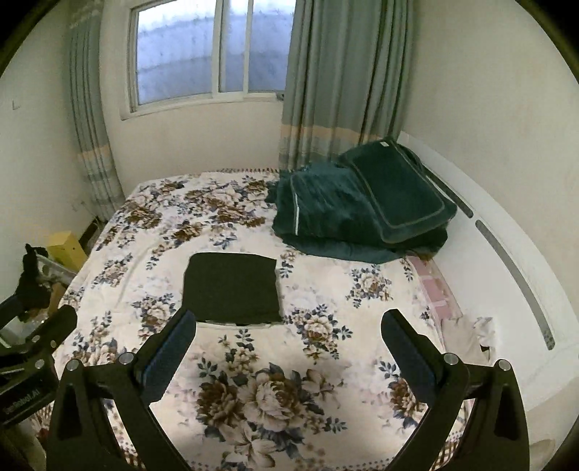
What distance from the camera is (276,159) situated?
5.338ft

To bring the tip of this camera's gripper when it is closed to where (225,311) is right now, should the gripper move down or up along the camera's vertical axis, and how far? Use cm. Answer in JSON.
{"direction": "down", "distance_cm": 16.3}

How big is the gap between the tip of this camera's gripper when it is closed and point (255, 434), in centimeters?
57.6

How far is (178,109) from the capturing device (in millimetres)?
1286

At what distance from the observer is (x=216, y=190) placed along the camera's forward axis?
49.82 inches

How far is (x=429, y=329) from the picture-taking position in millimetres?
715

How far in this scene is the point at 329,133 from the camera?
1443 mm

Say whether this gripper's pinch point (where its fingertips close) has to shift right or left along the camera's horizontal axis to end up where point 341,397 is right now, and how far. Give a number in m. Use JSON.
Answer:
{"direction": "right", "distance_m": 0.162}

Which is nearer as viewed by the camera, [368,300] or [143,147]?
[368,300]

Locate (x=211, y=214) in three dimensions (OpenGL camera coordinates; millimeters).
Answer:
(-391, 165, -1103)

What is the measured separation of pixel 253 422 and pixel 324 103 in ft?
5.658

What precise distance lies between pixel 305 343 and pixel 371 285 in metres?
0.379

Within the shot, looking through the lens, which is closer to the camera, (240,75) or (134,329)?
(134,329)

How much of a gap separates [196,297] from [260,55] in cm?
163.6

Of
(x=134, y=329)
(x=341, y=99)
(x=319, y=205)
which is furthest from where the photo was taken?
(x=341, y=99)

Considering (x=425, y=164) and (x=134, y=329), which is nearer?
(x=134, y=329)

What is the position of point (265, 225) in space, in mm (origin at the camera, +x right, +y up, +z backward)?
(-103, 99, -1066)

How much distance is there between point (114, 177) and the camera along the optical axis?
1505 millimetres

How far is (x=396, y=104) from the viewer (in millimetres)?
1256

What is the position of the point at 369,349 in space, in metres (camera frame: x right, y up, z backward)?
(0.283, -0.349, -0.665)

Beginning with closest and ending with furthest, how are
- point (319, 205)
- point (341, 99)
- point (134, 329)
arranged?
point (134, 329) < point (319, 205) < point (341, 99)

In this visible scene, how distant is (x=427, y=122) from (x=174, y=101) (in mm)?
1834

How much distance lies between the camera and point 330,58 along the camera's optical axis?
3.477 ft

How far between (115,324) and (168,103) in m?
1.599

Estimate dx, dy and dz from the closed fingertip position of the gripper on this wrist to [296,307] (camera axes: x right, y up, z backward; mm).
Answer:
(36, -181, -644)

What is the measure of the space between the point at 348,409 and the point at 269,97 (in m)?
1.783

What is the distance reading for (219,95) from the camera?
1.346 metres
